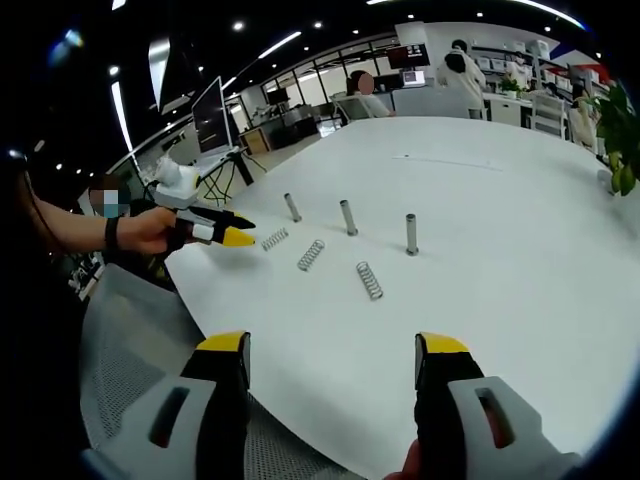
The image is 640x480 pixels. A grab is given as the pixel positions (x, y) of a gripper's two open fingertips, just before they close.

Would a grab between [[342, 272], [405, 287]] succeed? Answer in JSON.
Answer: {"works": false, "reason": "slips"}

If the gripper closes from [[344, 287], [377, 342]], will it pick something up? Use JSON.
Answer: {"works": false, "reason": "misses"}

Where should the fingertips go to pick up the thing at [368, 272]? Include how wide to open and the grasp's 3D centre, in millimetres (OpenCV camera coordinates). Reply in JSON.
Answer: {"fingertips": [[348, 265], [398, 293]], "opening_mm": 79, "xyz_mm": [51, 42, 251]}

